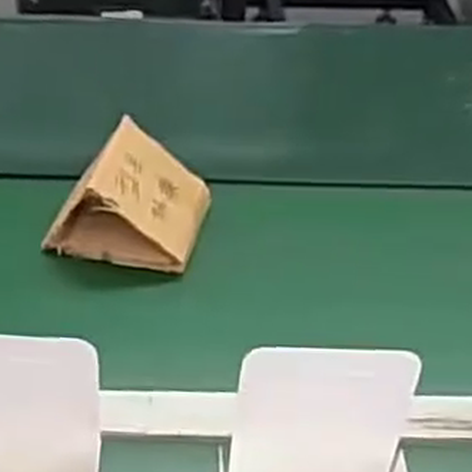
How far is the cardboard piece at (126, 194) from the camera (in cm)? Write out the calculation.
Endpoints: (127, 114), (45, 251)
Actual size ~ 12.6 cm
Size in the image = sqrt((127 - 45)**2 + (251 - 114)**2) = 160 px
Focal length ~ 930 px
Distance from the camera = focal length * actual size / size in the image = 930 * 12.6 / 160 = 73.2 cm
